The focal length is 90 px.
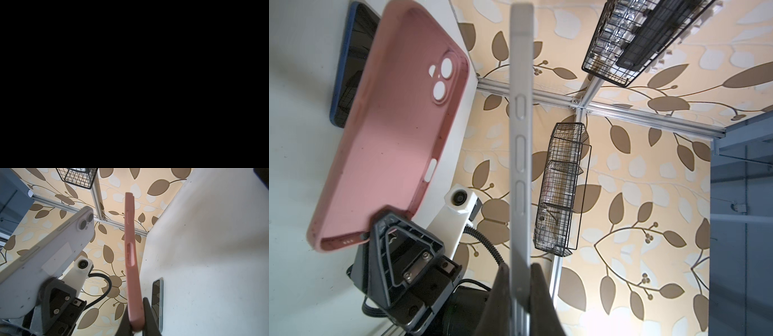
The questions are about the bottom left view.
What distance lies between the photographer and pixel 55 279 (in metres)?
0.133

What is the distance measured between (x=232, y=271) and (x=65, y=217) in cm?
100.1

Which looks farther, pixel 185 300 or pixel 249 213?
pixel 185 300

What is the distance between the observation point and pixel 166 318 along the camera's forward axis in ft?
0.878

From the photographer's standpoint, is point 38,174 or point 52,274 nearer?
point 52,274

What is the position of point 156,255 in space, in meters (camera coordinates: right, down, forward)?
(0.093, 0.027, 0.474)

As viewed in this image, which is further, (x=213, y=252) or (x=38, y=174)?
(x=38, y=174)

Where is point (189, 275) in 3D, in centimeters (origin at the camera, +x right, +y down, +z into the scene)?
(12.3, 5.8, 22.3)

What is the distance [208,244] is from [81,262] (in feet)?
0.991

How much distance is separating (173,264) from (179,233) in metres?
0.097

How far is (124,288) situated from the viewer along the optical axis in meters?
0.737

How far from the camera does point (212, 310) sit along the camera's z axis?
0.157 metres

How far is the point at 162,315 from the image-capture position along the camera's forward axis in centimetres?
28.9

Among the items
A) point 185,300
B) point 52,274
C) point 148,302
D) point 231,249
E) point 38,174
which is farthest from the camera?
point 38,174

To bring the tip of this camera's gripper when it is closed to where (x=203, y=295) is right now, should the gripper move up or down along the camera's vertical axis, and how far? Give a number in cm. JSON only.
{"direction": "down", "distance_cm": 3.0}

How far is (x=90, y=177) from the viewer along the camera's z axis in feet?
1.066

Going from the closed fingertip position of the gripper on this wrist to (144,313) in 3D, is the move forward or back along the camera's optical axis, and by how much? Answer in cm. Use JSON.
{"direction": "back", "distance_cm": 2.4}

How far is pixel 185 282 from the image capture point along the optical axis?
0.761ft

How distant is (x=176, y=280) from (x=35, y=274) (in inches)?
11.13

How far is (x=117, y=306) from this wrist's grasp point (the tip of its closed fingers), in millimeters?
706

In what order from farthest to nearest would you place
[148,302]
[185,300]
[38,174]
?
[38,174], [185,300], [148,302]

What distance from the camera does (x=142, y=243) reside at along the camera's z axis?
0.860 m

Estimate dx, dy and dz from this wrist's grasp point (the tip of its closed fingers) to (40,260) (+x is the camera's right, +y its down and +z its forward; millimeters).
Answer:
(-101, -40, 5)

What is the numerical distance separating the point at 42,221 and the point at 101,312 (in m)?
0.784

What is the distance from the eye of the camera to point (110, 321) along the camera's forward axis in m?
0.661

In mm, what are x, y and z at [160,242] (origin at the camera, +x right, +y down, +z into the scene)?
(111, -31, 459)

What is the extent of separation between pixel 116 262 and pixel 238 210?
2.365ft
